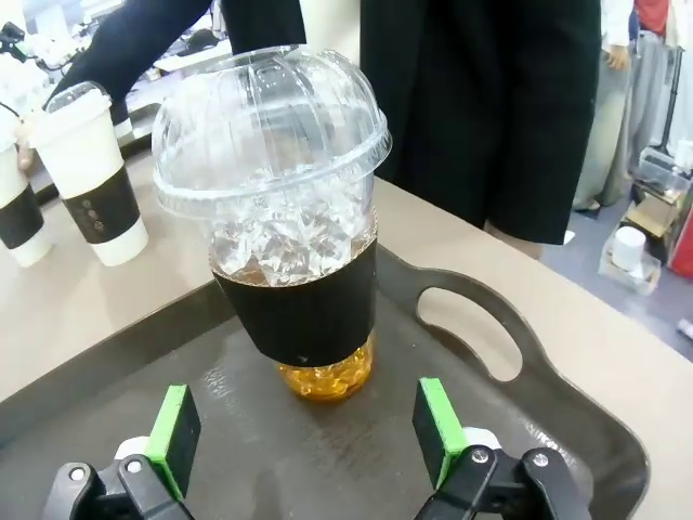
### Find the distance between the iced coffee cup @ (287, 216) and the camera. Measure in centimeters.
12.8 centimeters

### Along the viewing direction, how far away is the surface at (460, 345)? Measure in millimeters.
233 millimeters

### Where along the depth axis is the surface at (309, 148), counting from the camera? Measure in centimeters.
11.8 centimeters

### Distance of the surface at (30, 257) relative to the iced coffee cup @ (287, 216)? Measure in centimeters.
47.0 centimeters

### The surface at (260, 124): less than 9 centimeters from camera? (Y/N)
N

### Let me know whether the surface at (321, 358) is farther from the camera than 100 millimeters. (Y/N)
Y

